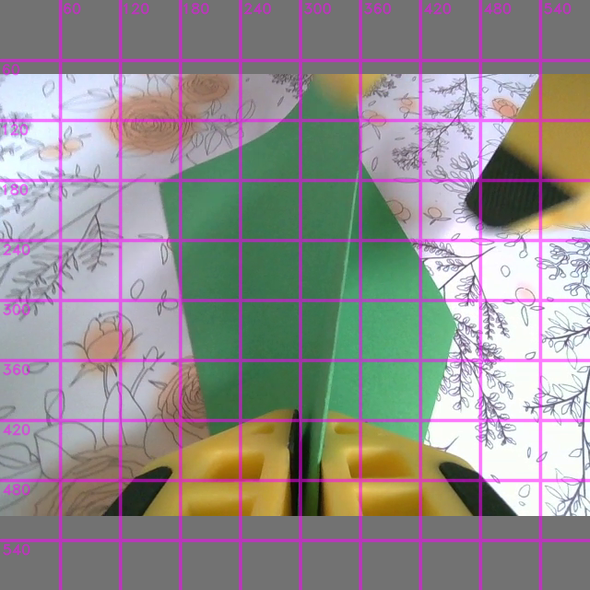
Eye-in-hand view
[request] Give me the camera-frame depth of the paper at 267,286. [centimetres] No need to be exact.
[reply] 14
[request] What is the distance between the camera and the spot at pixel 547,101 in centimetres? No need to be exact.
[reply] 10
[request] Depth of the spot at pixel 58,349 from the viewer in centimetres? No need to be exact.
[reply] 12
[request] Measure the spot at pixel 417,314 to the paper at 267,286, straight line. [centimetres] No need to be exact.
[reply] 6
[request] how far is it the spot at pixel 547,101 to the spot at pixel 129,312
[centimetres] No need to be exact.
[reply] 14
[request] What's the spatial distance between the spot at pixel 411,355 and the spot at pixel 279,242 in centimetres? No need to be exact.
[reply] 7
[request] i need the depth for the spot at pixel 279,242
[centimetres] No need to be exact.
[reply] 14
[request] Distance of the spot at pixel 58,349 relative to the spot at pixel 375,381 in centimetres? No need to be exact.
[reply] 11
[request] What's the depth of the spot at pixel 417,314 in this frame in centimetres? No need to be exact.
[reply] 14
